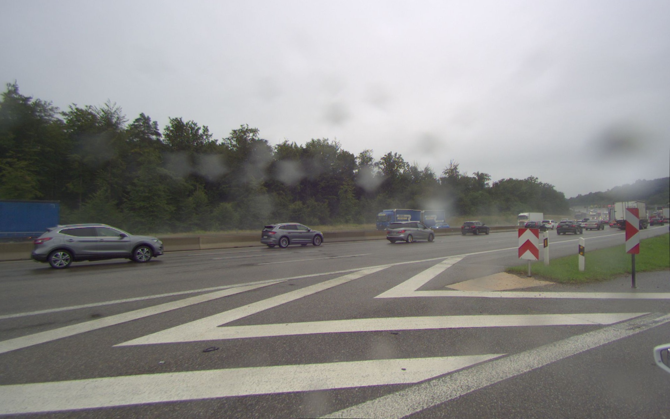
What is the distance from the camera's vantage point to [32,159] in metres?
66.6

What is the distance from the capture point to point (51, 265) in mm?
12621

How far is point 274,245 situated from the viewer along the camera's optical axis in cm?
2201

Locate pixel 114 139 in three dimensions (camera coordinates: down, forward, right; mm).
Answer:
(-15188, 74719, -48432)

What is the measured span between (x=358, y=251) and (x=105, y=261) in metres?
10.3

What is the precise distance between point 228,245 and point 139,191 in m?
45.4

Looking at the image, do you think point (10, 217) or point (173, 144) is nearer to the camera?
point (10, 217)

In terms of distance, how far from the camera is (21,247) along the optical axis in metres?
11.8

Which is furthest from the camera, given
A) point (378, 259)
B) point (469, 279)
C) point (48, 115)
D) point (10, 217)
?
point (48, 115)

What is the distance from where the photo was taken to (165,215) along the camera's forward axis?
204ft

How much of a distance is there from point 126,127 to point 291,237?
228 ft

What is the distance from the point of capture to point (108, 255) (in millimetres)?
13631

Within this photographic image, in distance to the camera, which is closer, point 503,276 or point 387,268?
point 503,276

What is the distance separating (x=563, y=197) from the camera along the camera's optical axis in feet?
27.4

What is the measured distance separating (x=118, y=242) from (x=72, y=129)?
244 ft

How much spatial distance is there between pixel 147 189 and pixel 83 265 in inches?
2213

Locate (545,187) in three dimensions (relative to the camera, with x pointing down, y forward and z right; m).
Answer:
(-0.58, 8.41, 5.10)

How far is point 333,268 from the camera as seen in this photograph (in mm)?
9846

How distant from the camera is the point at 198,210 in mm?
70544

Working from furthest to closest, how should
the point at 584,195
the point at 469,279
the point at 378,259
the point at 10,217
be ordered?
the point at 10,217 → the point at 378,259 → the point at 584,195 → the point at 469,279

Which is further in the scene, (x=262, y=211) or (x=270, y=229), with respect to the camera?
(x=262, y=211)

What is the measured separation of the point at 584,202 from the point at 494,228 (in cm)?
208

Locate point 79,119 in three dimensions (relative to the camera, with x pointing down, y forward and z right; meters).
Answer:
(-18.46, 71.62, -53.72)
